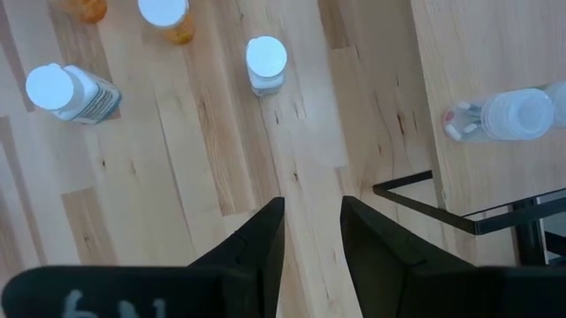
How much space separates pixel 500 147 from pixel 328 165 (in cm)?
18.4

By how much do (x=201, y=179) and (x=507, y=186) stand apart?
314 mm

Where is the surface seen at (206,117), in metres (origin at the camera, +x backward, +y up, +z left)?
(-0.352, 0.055, 0.095)

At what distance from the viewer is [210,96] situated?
35.1 cm

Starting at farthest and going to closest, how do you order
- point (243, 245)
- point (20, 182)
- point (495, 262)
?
point (495, 262) > point (20, 182) > point (243, 245)

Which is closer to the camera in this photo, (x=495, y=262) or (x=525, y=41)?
(x=525, y=41)

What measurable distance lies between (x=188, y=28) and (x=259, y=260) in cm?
32.2

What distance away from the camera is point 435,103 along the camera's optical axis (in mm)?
233

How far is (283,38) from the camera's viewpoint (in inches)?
14.02

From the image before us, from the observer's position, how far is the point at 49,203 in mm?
336

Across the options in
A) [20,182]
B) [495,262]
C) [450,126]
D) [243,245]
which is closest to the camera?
[243,245]

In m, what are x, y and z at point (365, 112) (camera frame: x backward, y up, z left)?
(-0.377, 0.065, -0.106)

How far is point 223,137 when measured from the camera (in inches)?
14.03

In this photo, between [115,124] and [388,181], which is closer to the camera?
[115,124]

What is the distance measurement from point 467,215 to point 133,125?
0.360 m

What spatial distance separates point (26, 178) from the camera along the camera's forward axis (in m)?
0.331

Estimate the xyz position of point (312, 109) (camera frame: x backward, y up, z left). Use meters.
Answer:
(-0.367, 0.068, -0.036)

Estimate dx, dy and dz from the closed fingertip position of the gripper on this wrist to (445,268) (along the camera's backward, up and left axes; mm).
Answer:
(51, -3, -22)

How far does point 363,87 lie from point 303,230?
20.2 centimetres

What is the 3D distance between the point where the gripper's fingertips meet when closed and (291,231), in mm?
276

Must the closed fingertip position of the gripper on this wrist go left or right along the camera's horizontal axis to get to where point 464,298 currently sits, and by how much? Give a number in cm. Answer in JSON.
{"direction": "right", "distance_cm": 1.6}

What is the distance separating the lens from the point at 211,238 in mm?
364

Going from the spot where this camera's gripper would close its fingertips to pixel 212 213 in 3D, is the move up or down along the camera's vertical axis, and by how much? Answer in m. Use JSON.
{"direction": "down", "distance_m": 0.045}

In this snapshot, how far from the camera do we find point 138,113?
0.342 m

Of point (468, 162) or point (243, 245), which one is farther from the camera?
point (468, 162)

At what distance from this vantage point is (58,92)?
25.4cm

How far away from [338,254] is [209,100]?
0.853 feet
